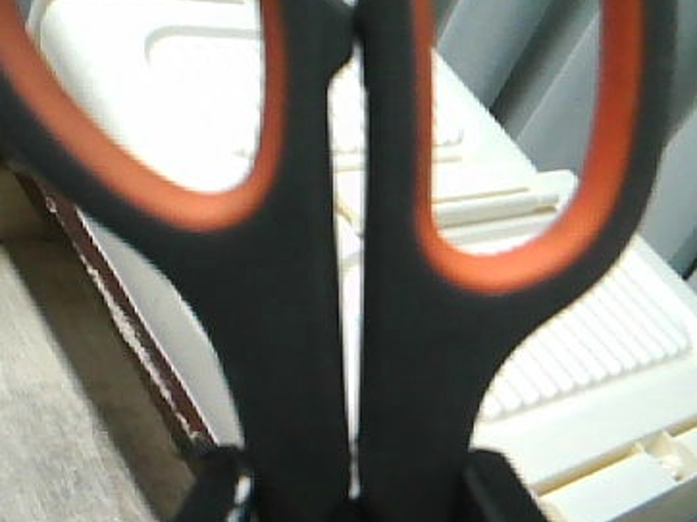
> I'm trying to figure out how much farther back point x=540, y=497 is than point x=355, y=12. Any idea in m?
0.241
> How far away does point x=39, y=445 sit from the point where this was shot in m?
0.439
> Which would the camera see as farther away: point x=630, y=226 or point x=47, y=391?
point x=47, y=391
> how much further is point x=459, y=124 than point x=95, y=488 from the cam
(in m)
0.073
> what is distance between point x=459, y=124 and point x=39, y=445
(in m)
0.267
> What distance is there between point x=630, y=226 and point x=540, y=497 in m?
0.255
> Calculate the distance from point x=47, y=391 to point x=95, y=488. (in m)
0.058
